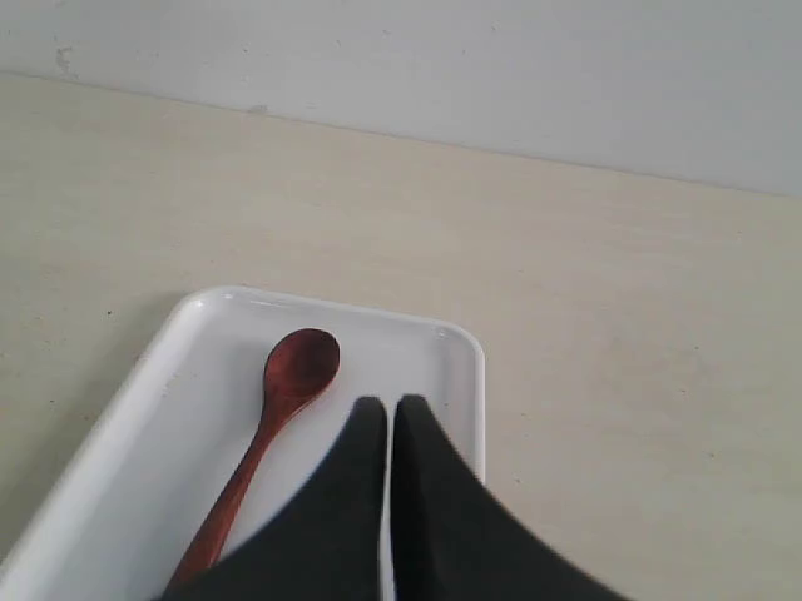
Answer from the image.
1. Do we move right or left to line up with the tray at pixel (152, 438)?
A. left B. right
A
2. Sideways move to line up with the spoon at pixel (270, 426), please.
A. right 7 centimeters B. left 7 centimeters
B
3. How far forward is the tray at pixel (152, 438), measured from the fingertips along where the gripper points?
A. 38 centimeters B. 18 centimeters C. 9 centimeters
B
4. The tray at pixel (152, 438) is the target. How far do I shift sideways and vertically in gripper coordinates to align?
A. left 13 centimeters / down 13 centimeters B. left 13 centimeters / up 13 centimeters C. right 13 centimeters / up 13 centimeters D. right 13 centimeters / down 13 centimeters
A
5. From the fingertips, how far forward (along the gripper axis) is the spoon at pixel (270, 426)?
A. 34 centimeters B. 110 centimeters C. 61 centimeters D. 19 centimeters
D
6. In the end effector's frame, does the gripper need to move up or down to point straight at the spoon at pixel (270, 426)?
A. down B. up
A
